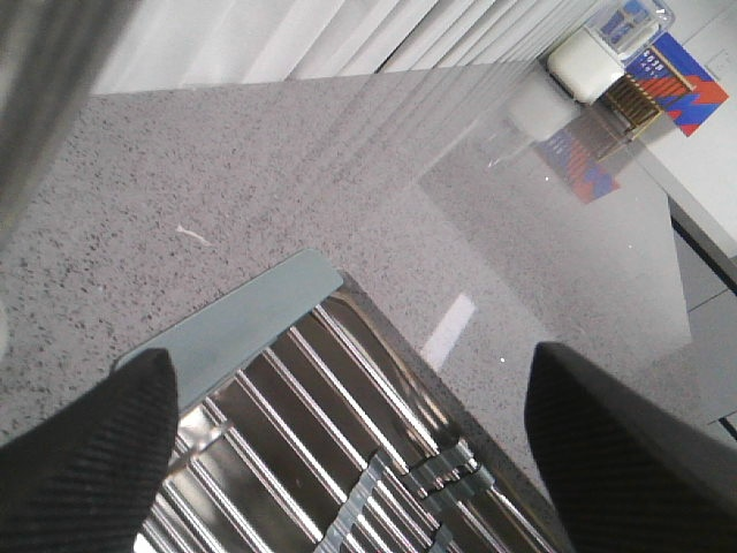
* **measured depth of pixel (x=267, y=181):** 43.9 cm
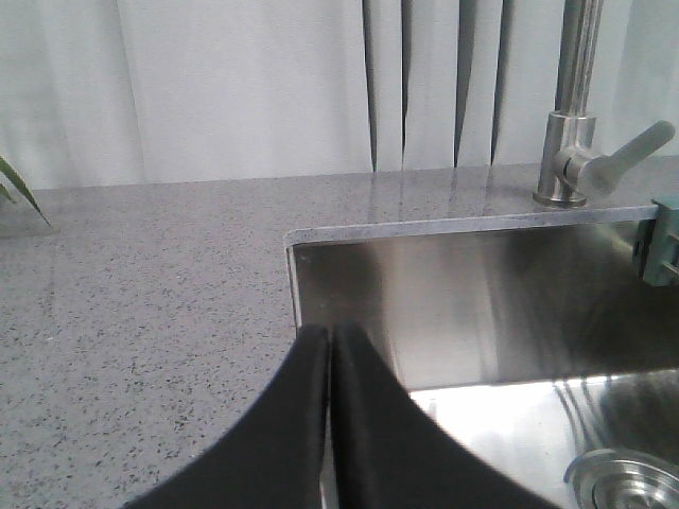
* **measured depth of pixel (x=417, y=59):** 62.1 cm
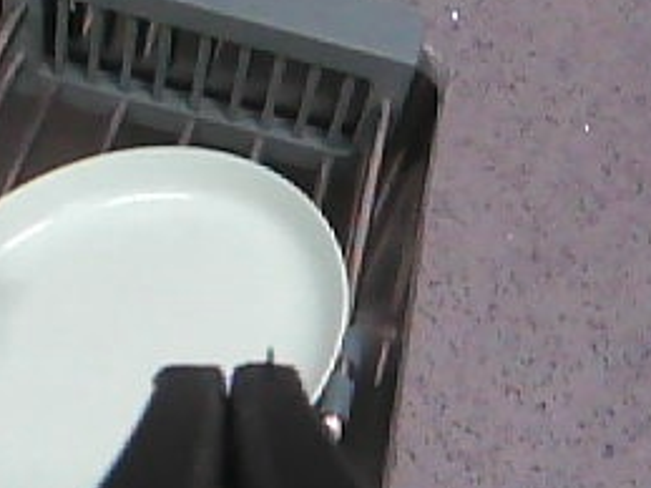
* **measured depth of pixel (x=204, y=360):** 47.5 cm
